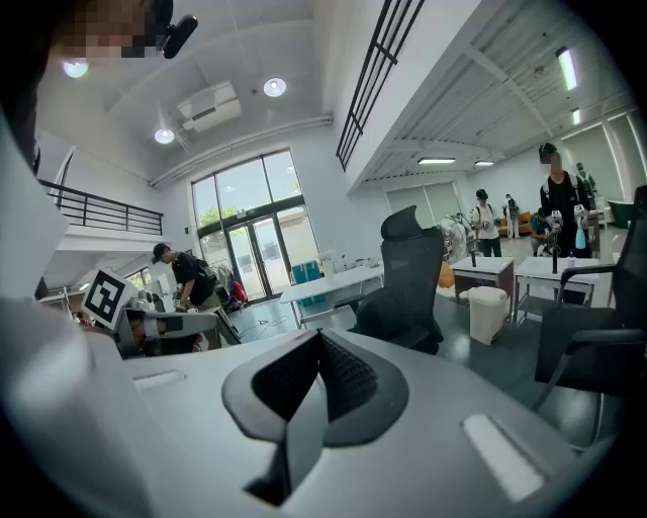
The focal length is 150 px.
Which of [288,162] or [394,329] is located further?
[288,162]

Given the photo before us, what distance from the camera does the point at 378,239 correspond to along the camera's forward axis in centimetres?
430.0

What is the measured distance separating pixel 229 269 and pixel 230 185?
2675 millimetres

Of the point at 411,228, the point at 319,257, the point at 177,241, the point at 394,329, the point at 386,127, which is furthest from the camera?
the point at 177,241

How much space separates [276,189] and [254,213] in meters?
1.000

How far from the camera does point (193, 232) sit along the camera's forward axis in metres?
3.993

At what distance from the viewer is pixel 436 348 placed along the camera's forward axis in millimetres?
612

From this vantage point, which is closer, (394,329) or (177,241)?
(394,329)

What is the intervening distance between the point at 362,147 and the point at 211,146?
4.201 meters

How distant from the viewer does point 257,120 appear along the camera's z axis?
3.424 m

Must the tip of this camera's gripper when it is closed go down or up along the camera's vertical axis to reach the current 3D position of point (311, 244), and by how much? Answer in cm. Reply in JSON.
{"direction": "up", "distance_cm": 33.7}

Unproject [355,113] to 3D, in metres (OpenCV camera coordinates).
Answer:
(0.725, -2.874, 2.451)

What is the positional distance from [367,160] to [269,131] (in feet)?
10.196

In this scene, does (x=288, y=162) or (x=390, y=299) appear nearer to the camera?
(x=390, y=299)

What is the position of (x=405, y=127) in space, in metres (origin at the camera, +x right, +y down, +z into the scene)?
(1.426, -2.092, 1.918)

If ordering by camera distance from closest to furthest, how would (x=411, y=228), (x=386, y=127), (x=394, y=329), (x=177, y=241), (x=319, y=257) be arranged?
1. (x=394, y=329)
2. (x=411, y=228)
3. (x=319, y=257)
4. (x=386, y=127)
5. (x=177, y=241)

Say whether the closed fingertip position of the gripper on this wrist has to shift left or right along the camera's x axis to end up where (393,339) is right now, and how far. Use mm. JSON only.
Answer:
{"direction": "right", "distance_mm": 322}

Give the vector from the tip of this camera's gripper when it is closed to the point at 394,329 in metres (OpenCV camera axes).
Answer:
(0.345, 0.288, 0.506)

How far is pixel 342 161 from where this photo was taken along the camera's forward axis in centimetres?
406.4

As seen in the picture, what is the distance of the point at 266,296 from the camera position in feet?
14.394

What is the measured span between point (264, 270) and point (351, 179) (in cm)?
349.6

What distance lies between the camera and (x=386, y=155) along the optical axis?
9.178 ft

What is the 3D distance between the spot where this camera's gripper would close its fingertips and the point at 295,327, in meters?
2.503

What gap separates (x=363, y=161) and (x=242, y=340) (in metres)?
3.890

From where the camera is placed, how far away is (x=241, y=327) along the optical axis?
106.85 inches

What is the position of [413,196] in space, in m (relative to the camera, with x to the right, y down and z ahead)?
(3.061, -1.864, 4.370)

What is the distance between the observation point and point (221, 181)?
4.275m
